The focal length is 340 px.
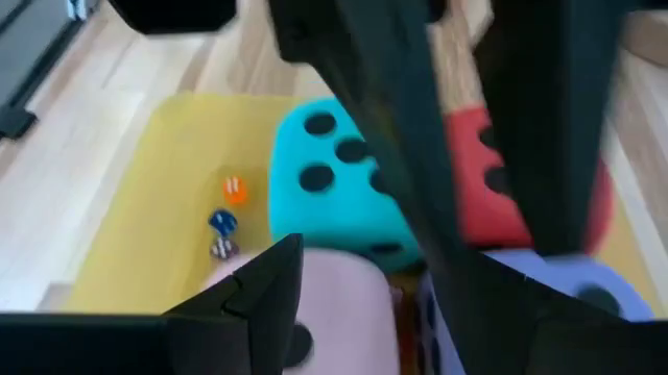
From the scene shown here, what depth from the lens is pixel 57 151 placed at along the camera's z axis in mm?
269

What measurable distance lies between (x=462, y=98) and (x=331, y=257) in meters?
0.216

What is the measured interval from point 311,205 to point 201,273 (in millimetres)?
110

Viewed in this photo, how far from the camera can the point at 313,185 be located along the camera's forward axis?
0.508 feet

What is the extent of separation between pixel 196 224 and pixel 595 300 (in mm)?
222

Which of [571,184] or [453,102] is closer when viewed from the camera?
[571,184]

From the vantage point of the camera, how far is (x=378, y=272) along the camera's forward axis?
0.472 ft

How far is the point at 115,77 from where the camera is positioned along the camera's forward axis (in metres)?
0.311

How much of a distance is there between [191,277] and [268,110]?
118mm

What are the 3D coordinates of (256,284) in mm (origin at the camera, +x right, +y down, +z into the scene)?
(-16, 20, 69)

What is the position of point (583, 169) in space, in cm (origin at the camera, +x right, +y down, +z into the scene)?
(4.5, -0.4, 6.1)

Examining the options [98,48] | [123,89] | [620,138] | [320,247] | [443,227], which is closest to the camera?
[443,227]

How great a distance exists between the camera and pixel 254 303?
0.062 meters

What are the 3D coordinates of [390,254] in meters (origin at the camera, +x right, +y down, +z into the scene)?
(0.028, 0.033, 0.171)

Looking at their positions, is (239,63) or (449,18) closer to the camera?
(239,63)

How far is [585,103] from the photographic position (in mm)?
62

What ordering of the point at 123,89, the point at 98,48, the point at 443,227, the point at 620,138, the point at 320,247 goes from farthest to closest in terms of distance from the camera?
the point at 98,48 > the point at 123,89 > the point at 620,138 > the point at 320,247 > the point at 443,227

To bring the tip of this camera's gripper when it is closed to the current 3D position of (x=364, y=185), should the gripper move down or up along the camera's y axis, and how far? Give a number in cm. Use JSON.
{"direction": "up", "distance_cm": 2.0}

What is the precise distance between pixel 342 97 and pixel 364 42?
0.097 feet

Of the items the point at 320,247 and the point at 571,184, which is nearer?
the point at 571,184

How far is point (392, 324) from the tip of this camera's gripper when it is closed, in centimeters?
4.1

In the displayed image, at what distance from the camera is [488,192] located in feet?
0.496

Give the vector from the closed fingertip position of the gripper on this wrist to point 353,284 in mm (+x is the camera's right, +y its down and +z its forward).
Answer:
(-3, 19, 23)

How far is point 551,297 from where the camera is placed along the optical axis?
64mm

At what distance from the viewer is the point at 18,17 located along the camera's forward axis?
354 millimetres

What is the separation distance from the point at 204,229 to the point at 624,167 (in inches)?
12.29

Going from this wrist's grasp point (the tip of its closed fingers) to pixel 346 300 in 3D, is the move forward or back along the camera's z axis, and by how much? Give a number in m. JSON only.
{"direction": "forward", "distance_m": 0.020}
